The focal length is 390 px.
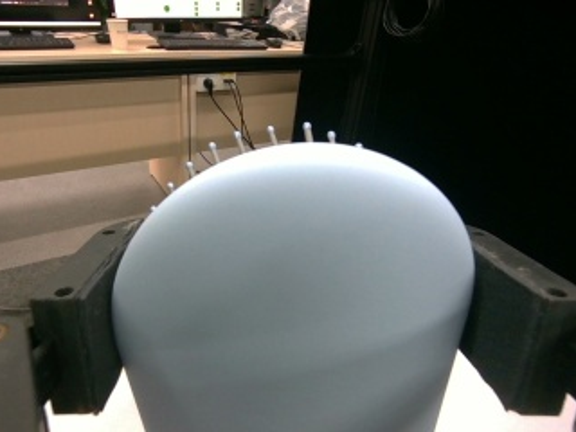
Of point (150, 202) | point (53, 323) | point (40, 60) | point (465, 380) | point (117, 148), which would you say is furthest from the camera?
point (150, 202)

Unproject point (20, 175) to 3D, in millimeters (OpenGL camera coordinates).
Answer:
(-990, 151, -1362)

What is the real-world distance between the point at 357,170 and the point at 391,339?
3.2 cm

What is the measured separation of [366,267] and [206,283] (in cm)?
3.0

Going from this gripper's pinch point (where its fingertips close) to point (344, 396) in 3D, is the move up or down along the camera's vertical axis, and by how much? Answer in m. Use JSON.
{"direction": "down", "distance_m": 0.026}

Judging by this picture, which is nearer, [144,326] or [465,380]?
[144,326]

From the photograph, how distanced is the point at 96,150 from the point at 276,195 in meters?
1.61

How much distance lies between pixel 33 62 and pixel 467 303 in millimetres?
1010

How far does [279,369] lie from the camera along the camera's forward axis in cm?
7.2

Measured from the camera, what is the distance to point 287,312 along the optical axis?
0.235 ft

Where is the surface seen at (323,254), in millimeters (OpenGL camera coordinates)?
(6, -7, -72)

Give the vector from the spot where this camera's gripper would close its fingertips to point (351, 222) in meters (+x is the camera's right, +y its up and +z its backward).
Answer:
(0.012, 0.006, 0.040)

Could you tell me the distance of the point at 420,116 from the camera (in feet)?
4.14

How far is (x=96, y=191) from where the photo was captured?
199.1 centimetres

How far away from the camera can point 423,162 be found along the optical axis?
50.42 inches

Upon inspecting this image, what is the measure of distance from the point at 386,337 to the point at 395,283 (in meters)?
0.01

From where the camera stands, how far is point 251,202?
71 mm

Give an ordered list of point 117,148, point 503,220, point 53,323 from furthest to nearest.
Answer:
point 117,148 > point 503,220 > point 53,323

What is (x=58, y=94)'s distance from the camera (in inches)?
51.49

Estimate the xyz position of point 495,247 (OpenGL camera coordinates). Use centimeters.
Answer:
(4.5, -0.7, -8.9)

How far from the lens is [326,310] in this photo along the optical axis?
7.2cm

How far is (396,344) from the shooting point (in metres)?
0.07

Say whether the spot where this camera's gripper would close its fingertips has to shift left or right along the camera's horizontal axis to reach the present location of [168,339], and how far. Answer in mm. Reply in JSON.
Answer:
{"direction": "left", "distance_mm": 23}

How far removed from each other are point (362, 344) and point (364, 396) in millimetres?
10

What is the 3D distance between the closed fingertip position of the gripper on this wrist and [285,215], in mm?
43

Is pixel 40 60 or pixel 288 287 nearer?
pixel 288 287

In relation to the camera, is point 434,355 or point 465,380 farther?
point 465,380
